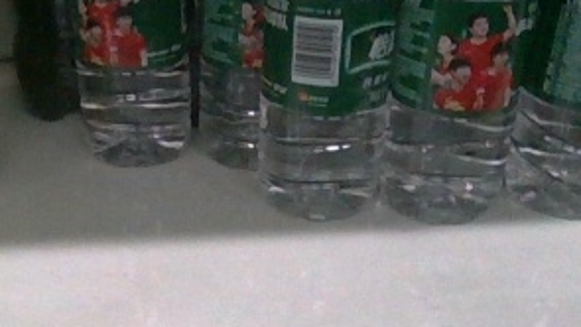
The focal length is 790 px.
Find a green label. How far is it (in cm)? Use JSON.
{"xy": [327, 62], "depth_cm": 35.5}
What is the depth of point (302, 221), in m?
0.406
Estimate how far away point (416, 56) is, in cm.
36.1
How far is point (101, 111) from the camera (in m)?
0.443
